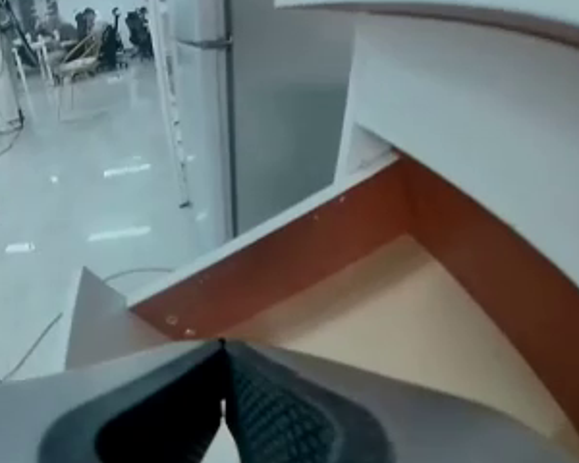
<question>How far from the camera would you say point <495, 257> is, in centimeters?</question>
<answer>approx. 20.9 centimeters</answer>
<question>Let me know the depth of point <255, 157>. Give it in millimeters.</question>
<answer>approx. 592 millimeters</answer>
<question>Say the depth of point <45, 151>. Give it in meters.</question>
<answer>approx. 1.584 meters</answer>
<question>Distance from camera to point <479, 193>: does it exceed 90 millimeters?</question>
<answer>yes</answer>
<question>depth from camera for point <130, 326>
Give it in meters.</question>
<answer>approx. 0.227 meters</answer>
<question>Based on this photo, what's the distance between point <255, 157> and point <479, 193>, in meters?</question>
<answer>approx. 0.507 meters</answer>
